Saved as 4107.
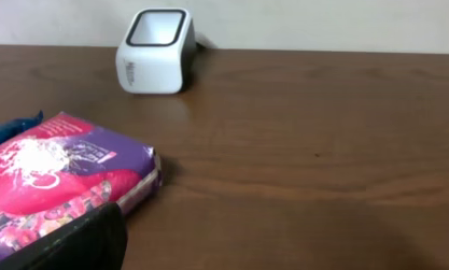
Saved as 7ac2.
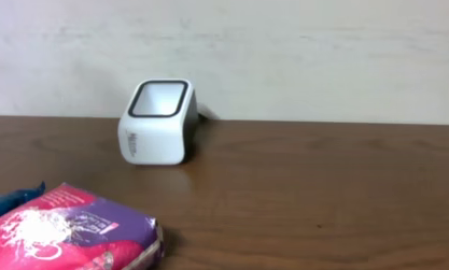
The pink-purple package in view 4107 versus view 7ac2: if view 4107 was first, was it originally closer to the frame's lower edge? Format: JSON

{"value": "no"}

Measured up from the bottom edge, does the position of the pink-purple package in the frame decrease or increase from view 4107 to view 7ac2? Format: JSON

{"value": "decrease"}

